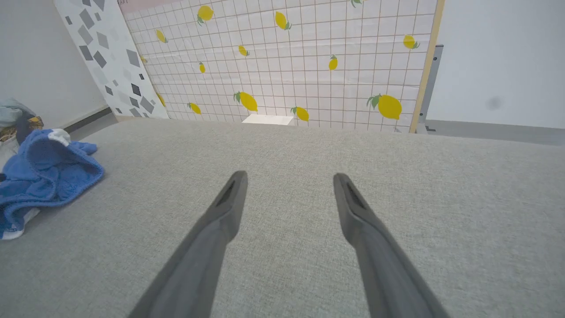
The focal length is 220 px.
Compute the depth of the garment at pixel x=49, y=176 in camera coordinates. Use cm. 28.5 cm
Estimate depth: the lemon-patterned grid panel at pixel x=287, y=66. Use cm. 83.2 cm
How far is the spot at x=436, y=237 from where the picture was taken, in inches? 7.3 in
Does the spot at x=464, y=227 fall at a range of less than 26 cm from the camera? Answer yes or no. Yes
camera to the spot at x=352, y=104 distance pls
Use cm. 82.0 cm
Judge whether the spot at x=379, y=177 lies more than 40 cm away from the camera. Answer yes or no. No
